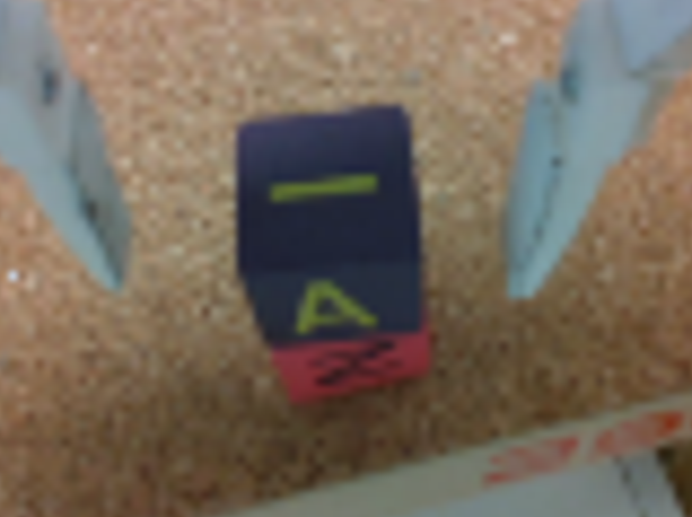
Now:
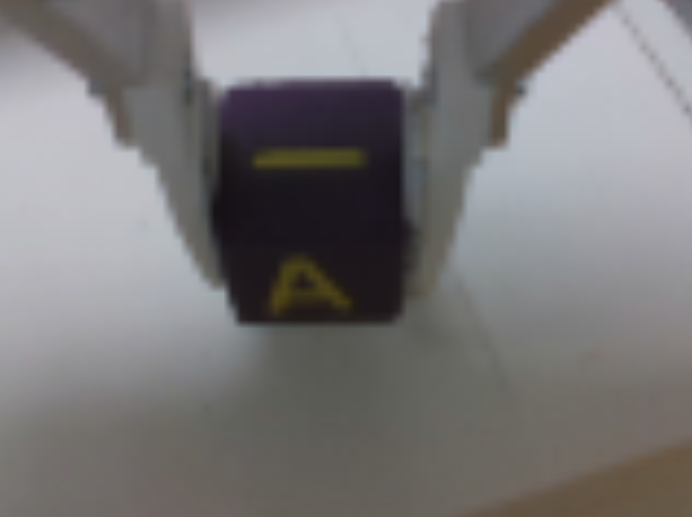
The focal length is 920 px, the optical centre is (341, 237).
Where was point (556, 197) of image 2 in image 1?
out of view
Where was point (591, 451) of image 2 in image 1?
out of view
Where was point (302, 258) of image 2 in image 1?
moved
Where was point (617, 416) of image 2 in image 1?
out of view
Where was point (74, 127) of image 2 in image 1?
out of view
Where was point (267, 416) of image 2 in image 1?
out of view
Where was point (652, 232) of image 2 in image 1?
out of view
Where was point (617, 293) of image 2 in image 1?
out of view
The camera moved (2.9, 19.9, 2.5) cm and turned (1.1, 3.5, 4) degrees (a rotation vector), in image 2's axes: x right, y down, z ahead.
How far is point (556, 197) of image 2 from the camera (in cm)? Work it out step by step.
Match in image 1: out of view, so can't triangulate
Estimated depth ≈ 22.6 cm
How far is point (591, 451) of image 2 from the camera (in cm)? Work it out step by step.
Match in image 1: out of view, so can't triangulate
Estimated depth ≈ 19.3 cm
